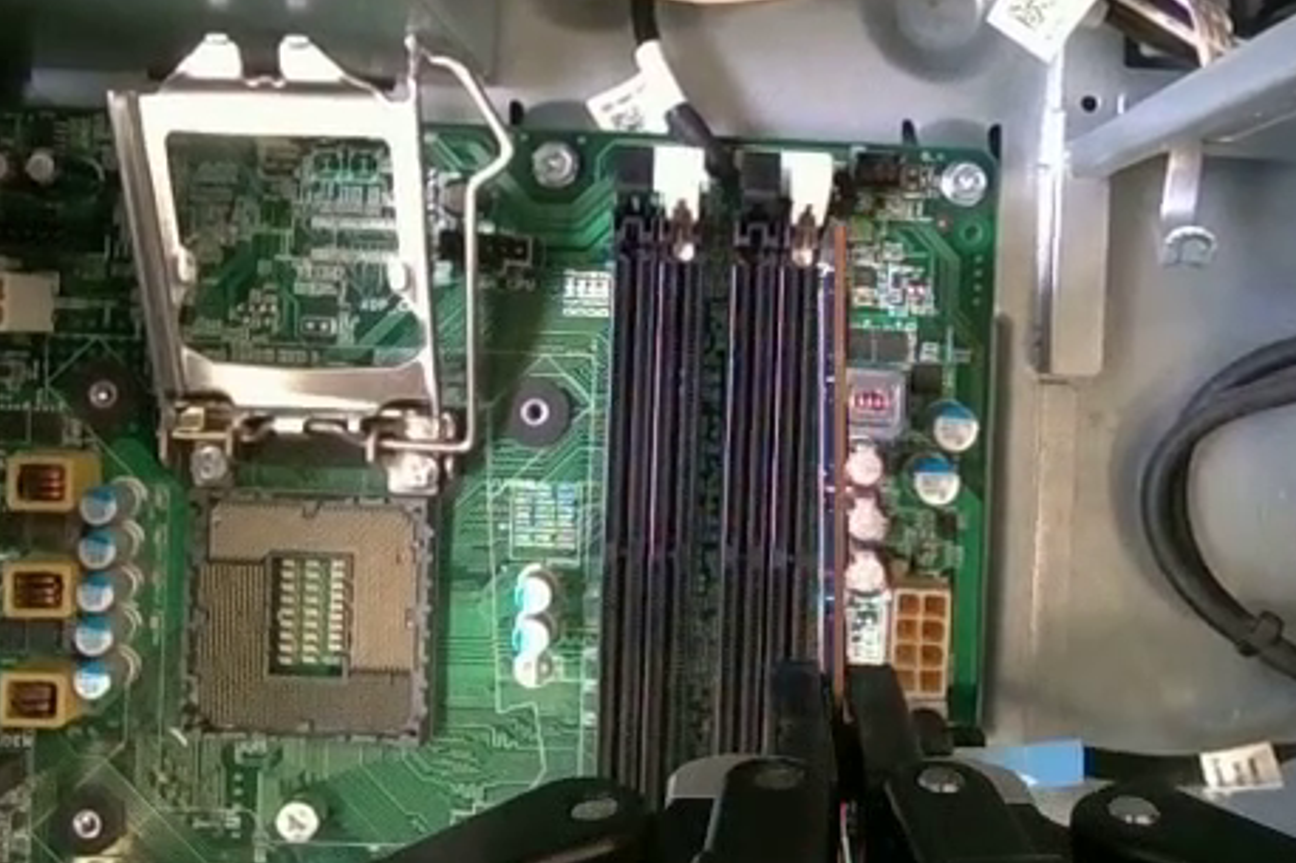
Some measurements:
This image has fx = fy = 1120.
If this photo were rotated 90 degrees counterclockwise, would the CPU socket be above or below the ram?
Options: below | above
=> below
Would moving the CPU socket leftward in the camera view bring it horizontally closer to the ram?
Options: yes | no
=> no
Scrolling through this picture from its lower end, which of the ram or the CPU socket do you come across first?
Options: the ram | the CPU socket
=> the CPU socket
